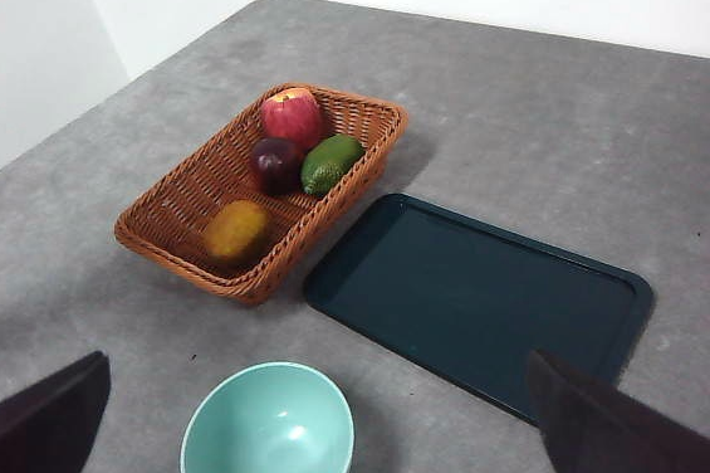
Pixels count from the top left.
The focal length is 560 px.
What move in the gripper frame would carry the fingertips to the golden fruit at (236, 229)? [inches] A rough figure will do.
Left by 3 inches / down by 5 inches / forward by 15 inches.
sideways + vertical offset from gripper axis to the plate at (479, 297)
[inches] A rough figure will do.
Right by 6 inches / down by 6 inches.
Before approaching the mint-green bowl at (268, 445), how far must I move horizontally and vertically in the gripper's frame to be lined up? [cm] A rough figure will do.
Left by 4 centimeters / down by 24 centimeters.
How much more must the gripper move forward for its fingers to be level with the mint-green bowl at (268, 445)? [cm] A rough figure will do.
Around 24 centimeters.
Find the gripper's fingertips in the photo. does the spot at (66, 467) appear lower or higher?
Lower.
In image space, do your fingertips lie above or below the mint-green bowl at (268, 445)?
Above.
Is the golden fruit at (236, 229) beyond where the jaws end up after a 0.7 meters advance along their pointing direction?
No.
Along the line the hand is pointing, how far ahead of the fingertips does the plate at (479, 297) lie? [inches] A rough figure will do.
Around 13 inches.
